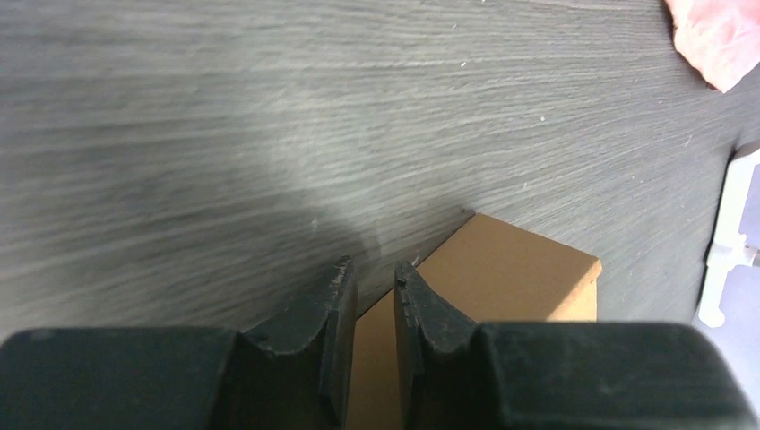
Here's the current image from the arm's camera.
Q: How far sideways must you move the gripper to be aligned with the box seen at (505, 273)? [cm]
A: 5.2 to the right
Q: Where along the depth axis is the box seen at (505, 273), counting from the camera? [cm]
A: 15.3
